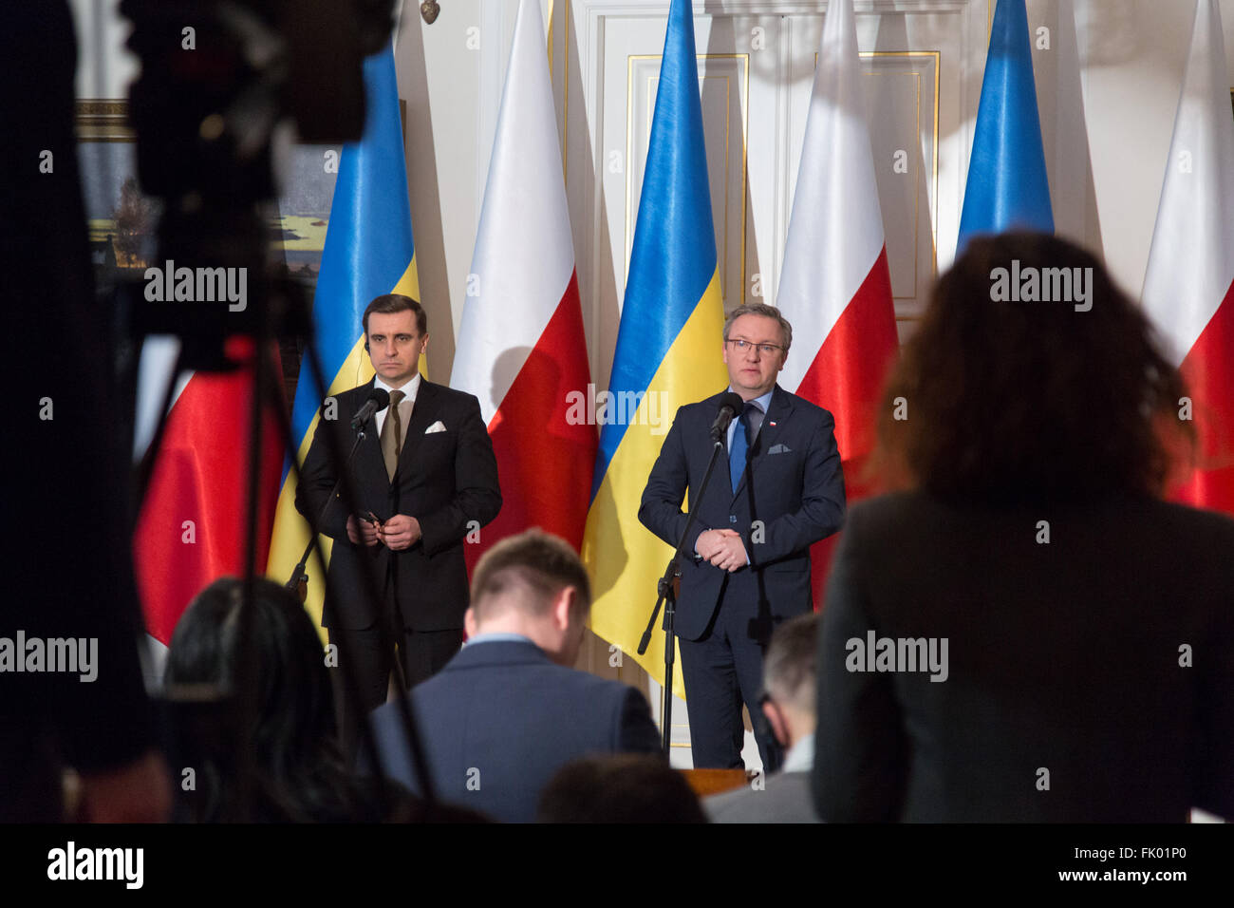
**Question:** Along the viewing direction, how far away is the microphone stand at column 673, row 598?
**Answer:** From where the picture was taken, the microphone stand at column 673, row 598 is about 452 cm away.

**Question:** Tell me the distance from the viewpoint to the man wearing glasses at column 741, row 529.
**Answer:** The camera sees the man wearing glasses at column 741, row 529 at a depth of 486 cm.

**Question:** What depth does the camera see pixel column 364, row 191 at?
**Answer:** From the look of it, pixel column 364, row 191 is 553 cm from the camera.

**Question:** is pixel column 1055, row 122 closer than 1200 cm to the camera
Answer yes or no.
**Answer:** yes

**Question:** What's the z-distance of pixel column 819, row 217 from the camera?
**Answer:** From the viewpoint of this photo, pixel column 819, row 217 is 545 cm away.

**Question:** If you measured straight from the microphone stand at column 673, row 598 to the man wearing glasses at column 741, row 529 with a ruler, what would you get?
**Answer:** The direct distance between the microphone stand at column 673, row 598 and the man wearing glasses at column 741, row 529 works out to 43 cm.

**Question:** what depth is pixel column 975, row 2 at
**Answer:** The z-distance from the camera to pixel column 975, row 2 is 562 cm.

